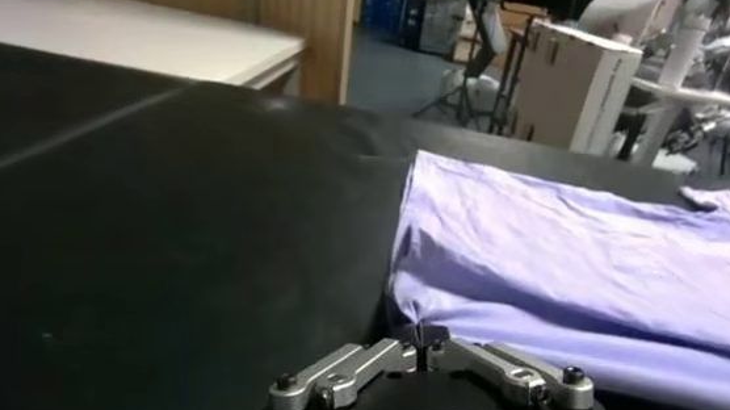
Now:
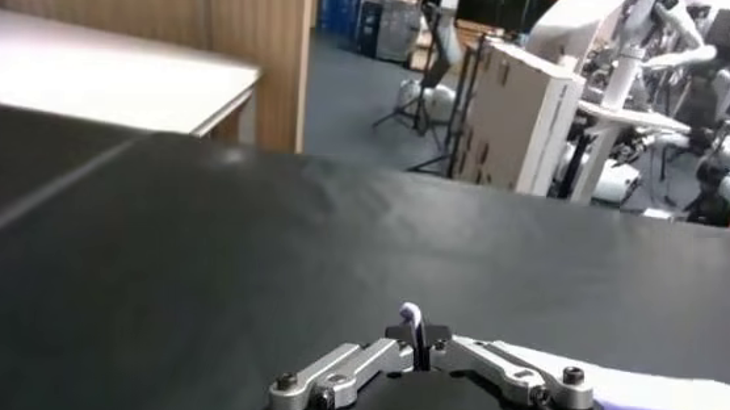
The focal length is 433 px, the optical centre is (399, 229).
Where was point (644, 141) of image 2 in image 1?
[703, 127]
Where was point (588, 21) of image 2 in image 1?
[646, 0]
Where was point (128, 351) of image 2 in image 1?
[166, 258]
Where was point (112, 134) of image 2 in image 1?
[162, 82]
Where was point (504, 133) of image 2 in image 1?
[552, 113]
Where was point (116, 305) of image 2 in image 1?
[157, 219]
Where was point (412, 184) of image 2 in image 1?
[458, 137]
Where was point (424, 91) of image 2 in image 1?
[467, 80]
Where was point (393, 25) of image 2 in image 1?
[436, 17]
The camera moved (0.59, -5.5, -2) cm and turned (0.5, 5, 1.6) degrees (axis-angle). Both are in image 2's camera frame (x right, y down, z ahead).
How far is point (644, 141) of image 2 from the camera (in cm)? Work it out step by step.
Match in image 1: (703, 127)
Lens distortion: small
With the camera's turn undone = (703, 127) rotated by (-0.5, -5, -1.6) degrees = (647, 129)
Parallax in y = 129 - 141 = -12 px
Pixels from centre = 129 - 229 = -100 px
Depth = (focal length · move down - pixels from centre · move ahead) / parallax = (433 · (-5.5) - (-100) · (-2)) / (-12) = (-2381.5 - 200) / (-12) = -2581.5 / (-12) = 215.1 cm
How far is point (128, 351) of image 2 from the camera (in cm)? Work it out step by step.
Match in image 1: (166, 258)
Lens distortion: small
With the camera's turn undone = (166, 258) rotated by (-0.5, -5, -1.6) degrees = (116, 271)
Parallax in y = 271 - 351 = -80 px
Pixels from centre = 271 - 229 = 42 px
Depth = (focal length · move down - pixels from centre · move ahead) / parallax = (433 · (-5.5) - 42 · (-2)) / (-80) = (-2381.5 - (-84)) / (-80) = -2297.5 / (-80) = 28.7 cm
